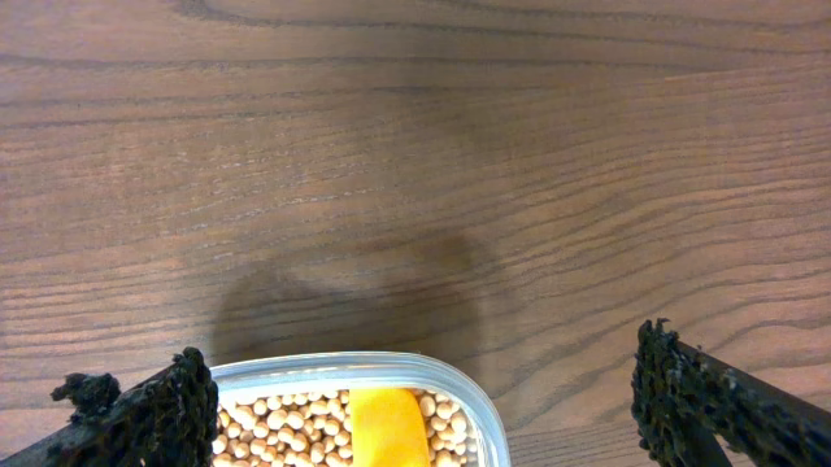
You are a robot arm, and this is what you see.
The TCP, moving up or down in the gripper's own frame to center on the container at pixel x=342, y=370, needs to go 45 millimeters down.
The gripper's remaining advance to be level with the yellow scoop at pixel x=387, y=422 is 51 millimeters.
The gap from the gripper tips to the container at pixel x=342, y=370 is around 75 millimeters.
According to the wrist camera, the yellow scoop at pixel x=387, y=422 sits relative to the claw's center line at 70 millimeters down.
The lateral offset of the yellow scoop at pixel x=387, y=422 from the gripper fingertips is 10 millimeters left.
